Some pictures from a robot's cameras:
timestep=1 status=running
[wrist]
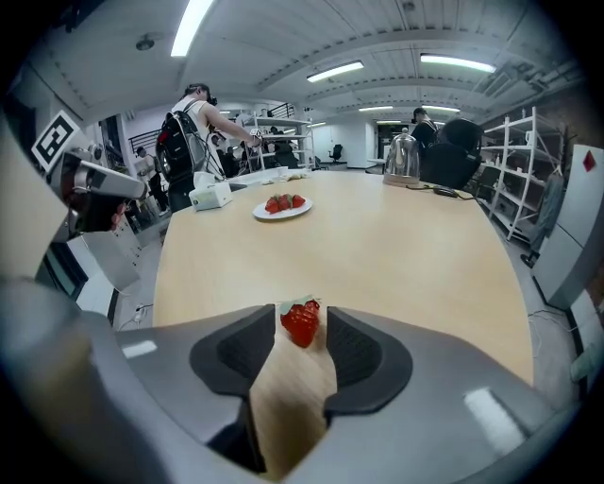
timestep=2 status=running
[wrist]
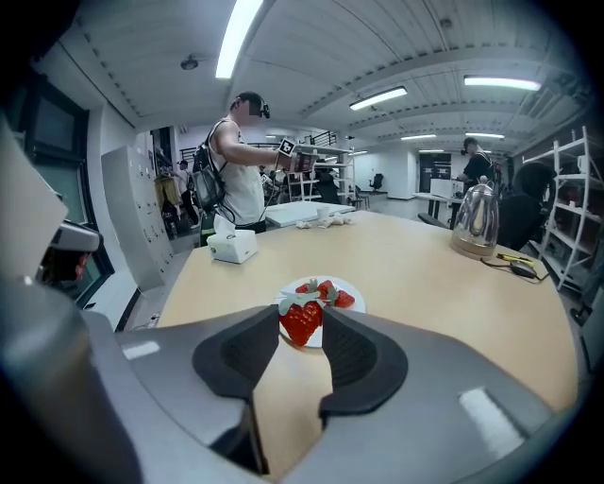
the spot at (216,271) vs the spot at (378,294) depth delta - 125 mm
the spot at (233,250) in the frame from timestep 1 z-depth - 229 mm
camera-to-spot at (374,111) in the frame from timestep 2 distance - 2606 mm
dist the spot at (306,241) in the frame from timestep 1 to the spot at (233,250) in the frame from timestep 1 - 125 mm
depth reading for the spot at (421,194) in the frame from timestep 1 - 398 mm
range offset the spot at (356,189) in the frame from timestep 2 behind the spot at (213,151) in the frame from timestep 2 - 3430 mm
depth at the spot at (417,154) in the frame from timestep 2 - 4506 mm
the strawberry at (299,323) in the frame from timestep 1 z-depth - 106 mm
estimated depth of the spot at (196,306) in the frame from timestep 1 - 134 mm
